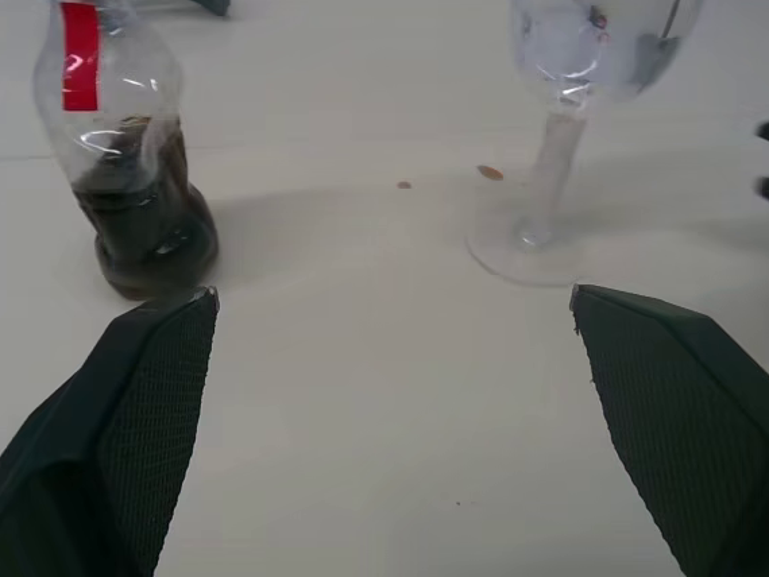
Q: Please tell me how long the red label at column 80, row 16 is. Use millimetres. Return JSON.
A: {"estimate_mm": 37}
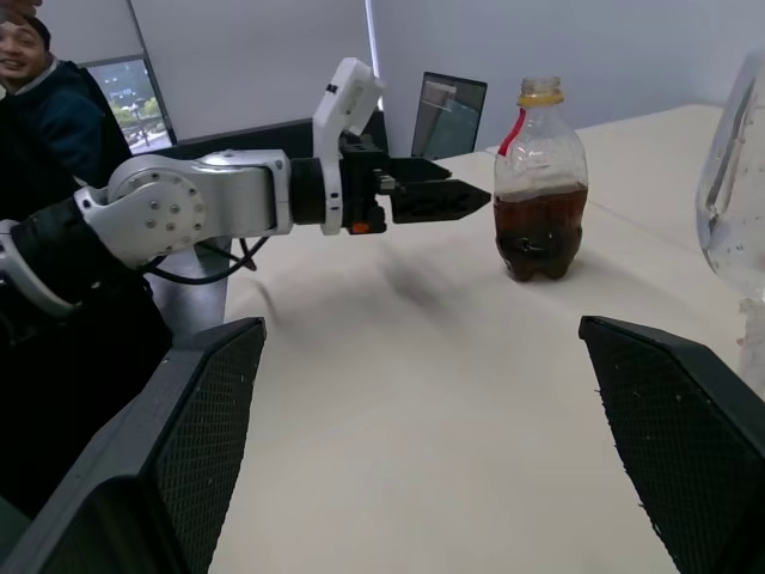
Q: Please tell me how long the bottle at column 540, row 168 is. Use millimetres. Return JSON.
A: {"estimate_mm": 144}
